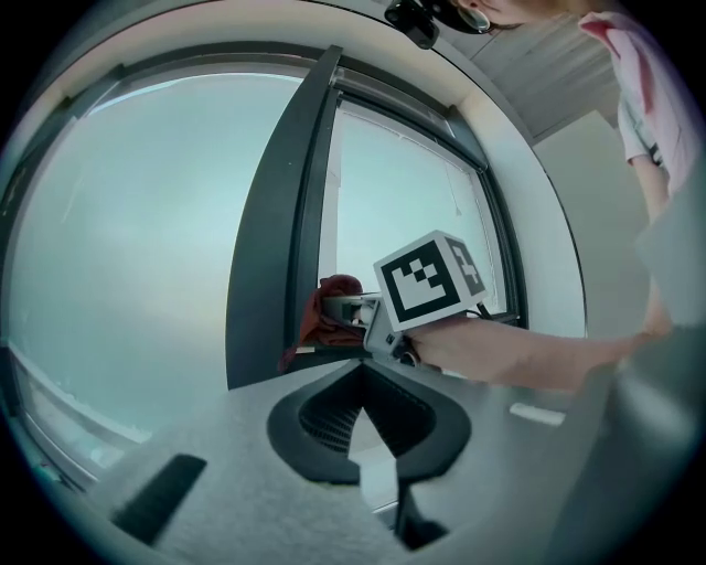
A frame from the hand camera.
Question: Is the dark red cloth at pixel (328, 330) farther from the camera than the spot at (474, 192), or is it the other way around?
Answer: The spot at (474, 192).

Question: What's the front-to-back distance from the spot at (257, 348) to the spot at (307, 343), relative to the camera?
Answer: 49 millimetres.

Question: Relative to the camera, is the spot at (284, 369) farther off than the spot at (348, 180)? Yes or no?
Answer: No.

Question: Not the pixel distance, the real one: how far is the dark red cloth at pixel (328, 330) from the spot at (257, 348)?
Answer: 98 millimetres.

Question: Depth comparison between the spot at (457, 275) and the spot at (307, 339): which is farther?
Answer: The spot at (307, 339).

